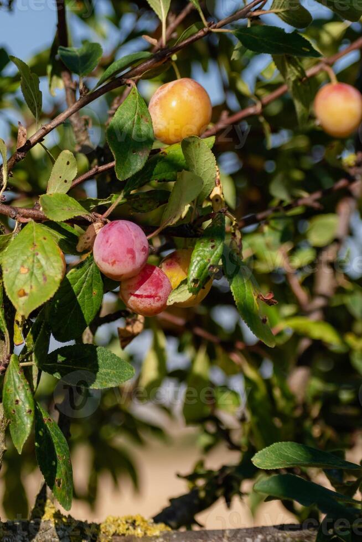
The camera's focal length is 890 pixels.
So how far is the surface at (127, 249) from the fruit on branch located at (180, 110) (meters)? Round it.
0.11 metres

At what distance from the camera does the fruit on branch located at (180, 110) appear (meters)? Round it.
0.48 metres

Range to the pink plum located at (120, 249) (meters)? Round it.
0.41 metres

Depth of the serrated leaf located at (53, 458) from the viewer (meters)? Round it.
0.42 metres

